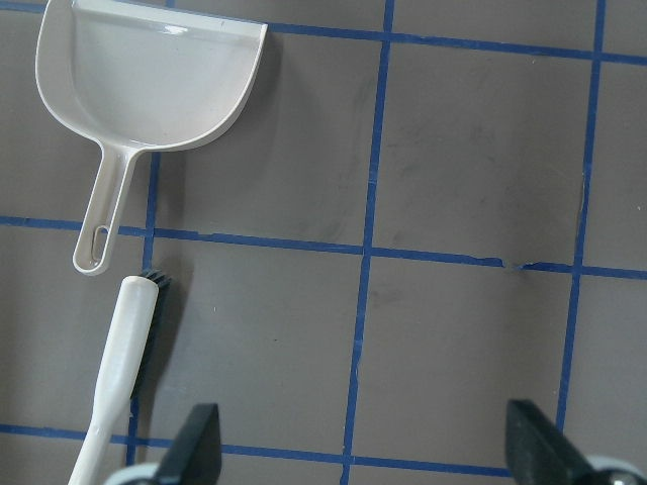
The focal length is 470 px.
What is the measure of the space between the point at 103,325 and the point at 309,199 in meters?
0.27

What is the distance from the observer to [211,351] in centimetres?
52.6

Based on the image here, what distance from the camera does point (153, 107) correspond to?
0.52 metres

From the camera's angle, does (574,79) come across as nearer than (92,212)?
No

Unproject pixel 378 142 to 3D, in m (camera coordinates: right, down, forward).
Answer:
(0.055, -0.107, 0.519)

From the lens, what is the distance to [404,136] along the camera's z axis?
1.701 ft

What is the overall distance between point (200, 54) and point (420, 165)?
0.27 meters

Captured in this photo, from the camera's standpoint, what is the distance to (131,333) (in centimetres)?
46.7

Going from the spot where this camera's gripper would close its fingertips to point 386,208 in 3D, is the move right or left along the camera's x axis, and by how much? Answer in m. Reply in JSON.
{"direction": "right", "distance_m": 0.053}

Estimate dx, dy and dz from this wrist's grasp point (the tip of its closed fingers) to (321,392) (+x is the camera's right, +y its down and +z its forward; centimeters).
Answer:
(-1.9, 11.3, 36.7)

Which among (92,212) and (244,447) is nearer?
(92,212)

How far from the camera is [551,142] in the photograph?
1.702 ft

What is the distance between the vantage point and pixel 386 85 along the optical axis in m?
0.52

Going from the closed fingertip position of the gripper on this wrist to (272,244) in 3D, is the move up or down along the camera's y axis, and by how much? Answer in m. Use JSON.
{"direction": "up", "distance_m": 0.055}

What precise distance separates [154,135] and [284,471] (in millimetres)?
405

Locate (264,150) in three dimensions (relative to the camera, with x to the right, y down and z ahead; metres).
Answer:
(-0.072, -0.099, 0.519)

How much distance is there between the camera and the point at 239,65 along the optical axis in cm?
51.6

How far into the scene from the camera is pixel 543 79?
1.695ft

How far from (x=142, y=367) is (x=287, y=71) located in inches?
14.20

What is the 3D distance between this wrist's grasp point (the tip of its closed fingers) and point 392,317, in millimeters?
371

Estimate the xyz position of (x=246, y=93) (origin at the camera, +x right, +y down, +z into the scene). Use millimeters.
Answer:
(-85, -149, 477)

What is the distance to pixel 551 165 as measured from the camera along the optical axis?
0.52 m

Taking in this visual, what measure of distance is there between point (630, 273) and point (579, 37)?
269 mm

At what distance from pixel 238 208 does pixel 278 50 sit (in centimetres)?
18.1

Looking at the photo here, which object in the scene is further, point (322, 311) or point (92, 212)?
point (322, 311)
